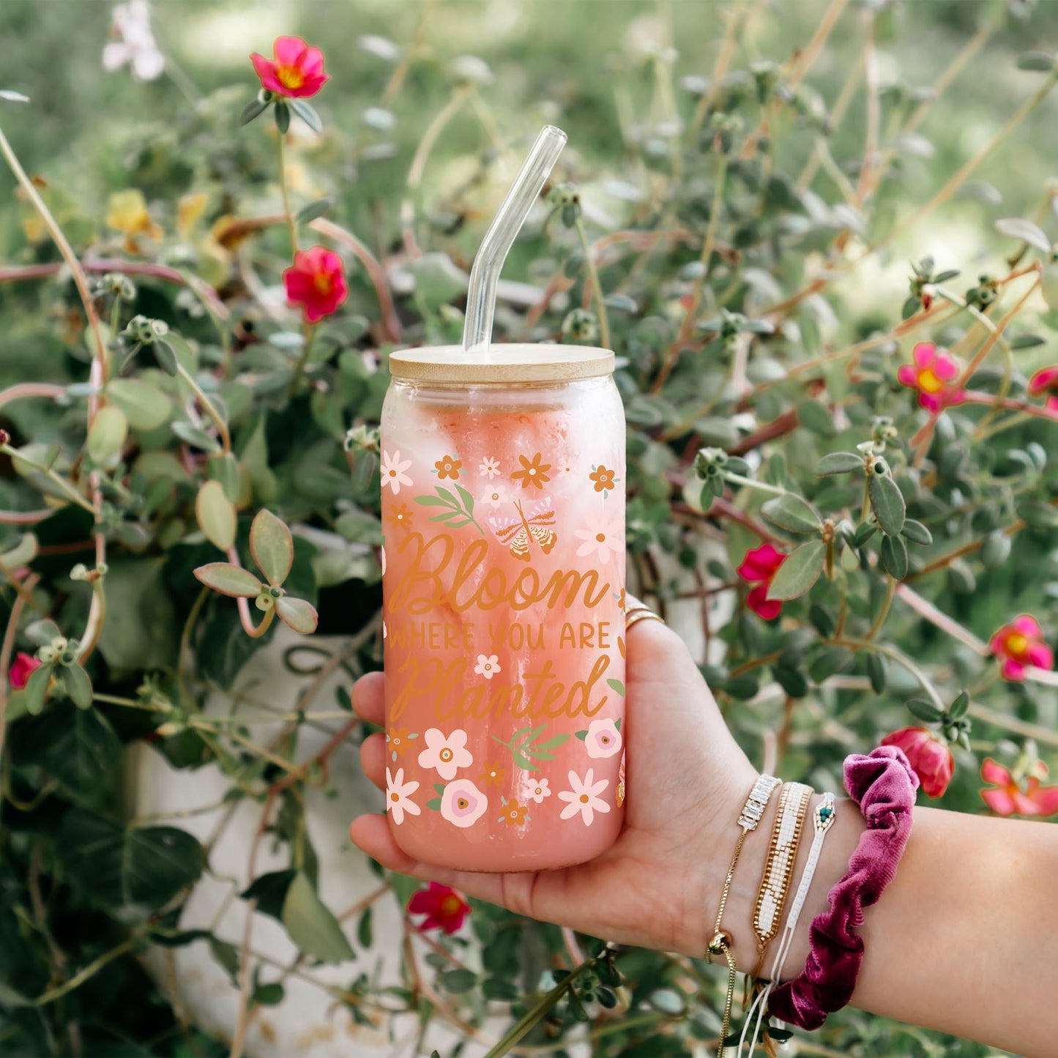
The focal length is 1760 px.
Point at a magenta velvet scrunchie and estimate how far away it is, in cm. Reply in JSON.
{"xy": [855, 889], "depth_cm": 54.3}
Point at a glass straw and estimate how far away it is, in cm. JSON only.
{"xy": [506, 237], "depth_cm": 53.1}
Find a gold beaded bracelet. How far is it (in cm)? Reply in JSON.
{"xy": [779, 865], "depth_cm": 56.5}
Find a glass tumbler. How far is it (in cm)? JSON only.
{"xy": [504, 603], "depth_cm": 52.2}
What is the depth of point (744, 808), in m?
0.579
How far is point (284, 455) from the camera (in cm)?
65.9
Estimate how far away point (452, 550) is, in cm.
52.2
